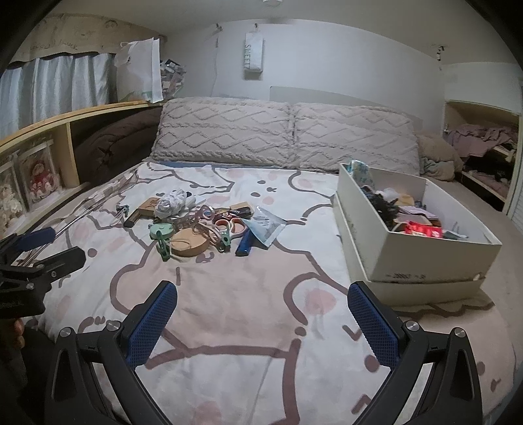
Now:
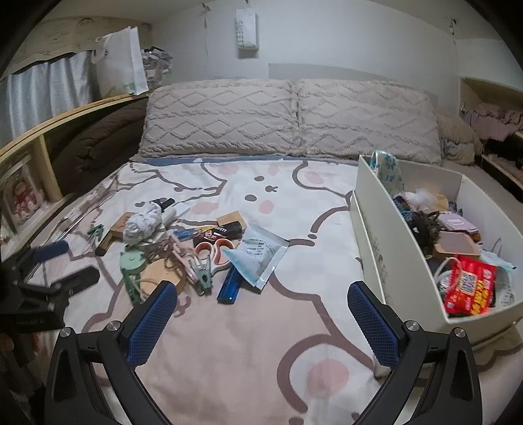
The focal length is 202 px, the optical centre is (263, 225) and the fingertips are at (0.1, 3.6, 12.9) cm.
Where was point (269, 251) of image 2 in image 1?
[273, 224]
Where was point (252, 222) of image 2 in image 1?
[259, 207]
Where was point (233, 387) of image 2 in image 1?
[250, 304]
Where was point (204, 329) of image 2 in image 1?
[226, 270]
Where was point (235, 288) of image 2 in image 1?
[248, 246]
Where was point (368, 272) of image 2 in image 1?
[346, 244]
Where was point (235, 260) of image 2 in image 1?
[250, 225]
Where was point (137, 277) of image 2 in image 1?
[167, 240]
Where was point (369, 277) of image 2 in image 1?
[347, 247]
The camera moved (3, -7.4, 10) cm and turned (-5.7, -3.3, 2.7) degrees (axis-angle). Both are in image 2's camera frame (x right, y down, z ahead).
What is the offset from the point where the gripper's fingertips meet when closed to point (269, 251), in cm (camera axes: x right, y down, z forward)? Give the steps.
Same point in image 1: (273, 224)
Lens distortion: small
Corrected for the turn = (273, 224) rotated by (5.7, 3.3, -2.7) degrees = (284, 203)
Parallax in y = 203 - 251 = -48 px
Pixels from centre = 203 - 225 = -22 px
Depth = (focal length * move down - pixels from centre * move ahead) / parallax = (202 * (-7.4) - (-22) * 10) / (-48) = (-1494.8 - (-220)) / (-48) = -1274.8 / (-48) = 26.6 cm
Right of the camera = (x - centre x) * depth / focal length = (269 - 263) * 26.6 / 202 = 0.8 cm
Down from the camera = (y - centre y) * depth / focal length = (251 - 225) * 26.6 / 202 = 3.4 cm
From the fingertips = (right, down, depth) - fingertips = (0.8, 3.4, 26.6) - (0.1, 3.6, 12.9) = (0.7, -0.2, 13.7) cm
Would the fingertips close on that exact spot? no
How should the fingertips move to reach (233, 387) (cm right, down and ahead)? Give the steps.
Same point in image 1: (250, 304)
Lens distortion: too large to triangulate
Estimated depth ≈ 14.0 cm
Right of the camera ≈ -2.8 cm
Down from the camera ≈ 15.0 cm
From the fingertips = (right, down, depth) - fingertips = (-2.8, 15.0, 14.0) - (0.1, 3.6, 12.9) = (-2.9, 11.4, 1.1) cm
Would the fingertips close on that exact spot? no
